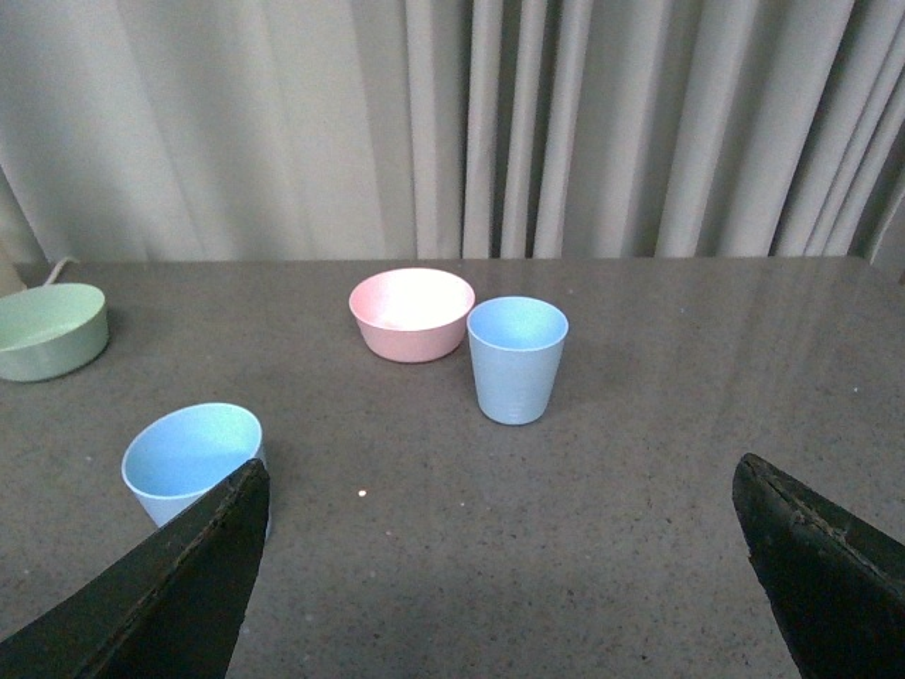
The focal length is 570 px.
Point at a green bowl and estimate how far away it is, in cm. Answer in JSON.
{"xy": [48, 310], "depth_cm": 57.0}
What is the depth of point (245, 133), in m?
0.645
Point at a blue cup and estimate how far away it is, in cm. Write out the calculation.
Pixel: (516, 333)
Endpoints: (517, 297), (517, 423)
Span in the image = 423 − 297 = 126 px
Actual span ≈ 10.3 cm
Depth = focal length × actual span ÷ span in the image = 570 × 10.3 ÷ 126 = 46.6 cm
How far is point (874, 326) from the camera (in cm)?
57.6
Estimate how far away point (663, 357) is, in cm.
53.3
